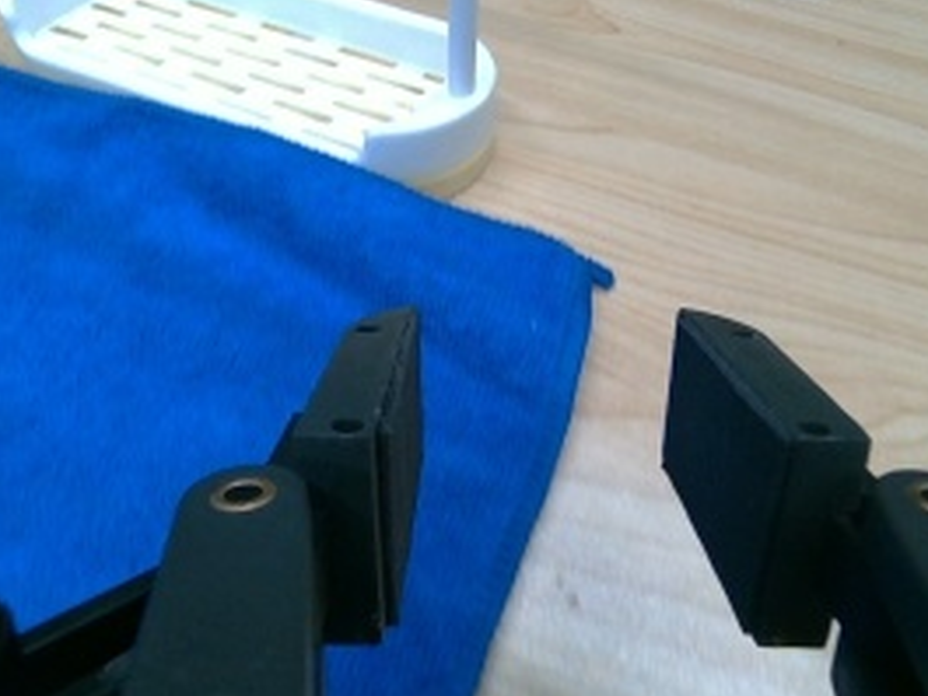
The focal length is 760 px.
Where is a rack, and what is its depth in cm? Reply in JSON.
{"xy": [253, 61], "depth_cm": 23.9}
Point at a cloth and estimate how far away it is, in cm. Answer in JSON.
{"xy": [96, 330], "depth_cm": 18.0}
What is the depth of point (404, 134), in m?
0.197
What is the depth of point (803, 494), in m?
0.074
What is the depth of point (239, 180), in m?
0.201
